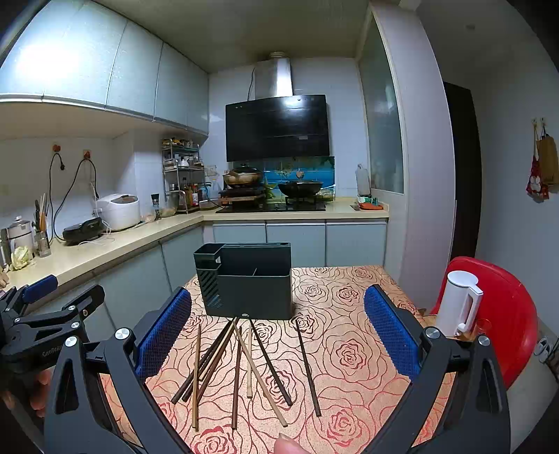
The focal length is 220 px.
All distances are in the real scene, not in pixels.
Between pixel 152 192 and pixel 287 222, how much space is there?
3.238 feet

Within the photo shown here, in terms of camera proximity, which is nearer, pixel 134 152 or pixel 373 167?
pixel 134 152

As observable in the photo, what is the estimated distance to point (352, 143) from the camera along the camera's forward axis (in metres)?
1.604

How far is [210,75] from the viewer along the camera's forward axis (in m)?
1.649

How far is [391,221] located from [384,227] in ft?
0.237

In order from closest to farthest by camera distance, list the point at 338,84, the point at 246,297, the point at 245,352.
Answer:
the point at 245,352 < the point at 246,297 < the point at 338,84

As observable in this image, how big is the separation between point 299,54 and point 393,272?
1.884m

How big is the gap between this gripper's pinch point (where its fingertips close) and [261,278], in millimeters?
311

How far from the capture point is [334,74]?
4.849ft

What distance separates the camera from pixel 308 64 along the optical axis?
1.489 m

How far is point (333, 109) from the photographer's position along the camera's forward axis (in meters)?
1.563

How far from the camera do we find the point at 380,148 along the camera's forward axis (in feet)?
4.152

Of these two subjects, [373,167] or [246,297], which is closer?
[246,297]

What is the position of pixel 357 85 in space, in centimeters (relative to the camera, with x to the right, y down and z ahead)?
(69.7, -124.4, 146.4)

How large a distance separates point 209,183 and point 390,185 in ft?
4.875

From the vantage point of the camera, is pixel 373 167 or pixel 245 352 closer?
pixel 245 352

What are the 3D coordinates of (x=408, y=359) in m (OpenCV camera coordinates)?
(0.051, 0.051, 0.060)

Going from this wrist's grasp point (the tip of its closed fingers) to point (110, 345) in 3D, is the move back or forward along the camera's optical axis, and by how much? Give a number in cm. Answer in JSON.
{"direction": "back", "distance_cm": 7.4}

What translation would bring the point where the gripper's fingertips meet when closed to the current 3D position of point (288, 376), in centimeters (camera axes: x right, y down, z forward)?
(1.6, 20.5, 16.2)

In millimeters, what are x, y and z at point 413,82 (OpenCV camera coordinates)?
(676, -728, 723)

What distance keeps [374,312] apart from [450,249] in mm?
1164

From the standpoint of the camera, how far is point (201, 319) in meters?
0.460

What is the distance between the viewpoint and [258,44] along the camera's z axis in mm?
1253

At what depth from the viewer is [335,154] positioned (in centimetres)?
165.4

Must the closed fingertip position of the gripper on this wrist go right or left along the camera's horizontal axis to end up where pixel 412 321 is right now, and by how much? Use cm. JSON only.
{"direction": "right", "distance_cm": 5.8}

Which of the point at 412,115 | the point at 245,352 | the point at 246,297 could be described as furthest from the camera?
the point at 412,115

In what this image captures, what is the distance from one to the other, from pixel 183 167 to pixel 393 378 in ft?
5.614
